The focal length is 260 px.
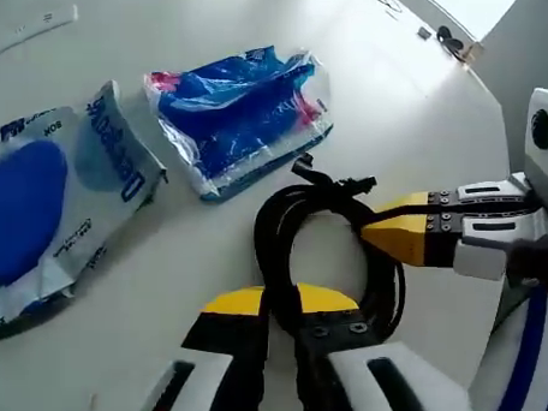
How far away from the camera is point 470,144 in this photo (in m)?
0.357

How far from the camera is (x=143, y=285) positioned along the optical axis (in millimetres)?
116

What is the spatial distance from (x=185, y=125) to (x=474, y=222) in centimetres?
17.4

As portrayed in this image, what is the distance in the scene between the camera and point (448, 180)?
0.264 metres

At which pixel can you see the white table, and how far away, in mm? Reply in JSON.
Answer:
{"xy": [190, 21], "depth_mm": 217}

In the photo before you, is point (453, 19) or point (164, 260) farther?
point (453, 19)

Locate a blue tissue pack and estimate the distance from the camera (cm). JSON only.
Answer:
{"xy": [238, 117], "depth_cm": 16.0}

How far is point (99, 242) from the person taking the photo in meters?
0.101

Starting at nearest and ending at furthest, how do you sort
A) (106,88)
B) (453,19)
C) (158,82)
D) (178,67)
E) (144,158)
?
(144,158), (106,88), (158,82), (178,67), (453,19)

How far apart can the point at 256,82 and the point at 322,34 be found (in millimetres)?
237

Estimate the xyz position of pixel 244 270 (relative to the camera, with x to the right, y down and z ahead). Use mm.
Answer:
(-17, 37, 140)

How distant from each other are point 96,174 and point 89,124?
0.132 ft

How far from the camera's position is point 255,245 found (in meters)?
0.144

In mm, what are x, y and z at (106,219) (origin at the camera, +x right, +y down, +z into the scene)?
(-82, 9, 105)

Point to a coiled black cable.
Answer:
[328,237]

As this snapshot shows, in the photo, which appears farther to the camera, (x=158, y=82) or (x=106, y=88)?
(x=158, y=82)

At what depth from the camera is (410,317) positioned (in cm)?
16.4

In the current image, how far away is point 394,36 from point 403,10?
0.764 meters

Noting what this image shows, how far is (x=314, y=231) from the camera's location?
167 millimetres

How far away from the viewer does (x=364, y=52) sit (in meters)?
0.334
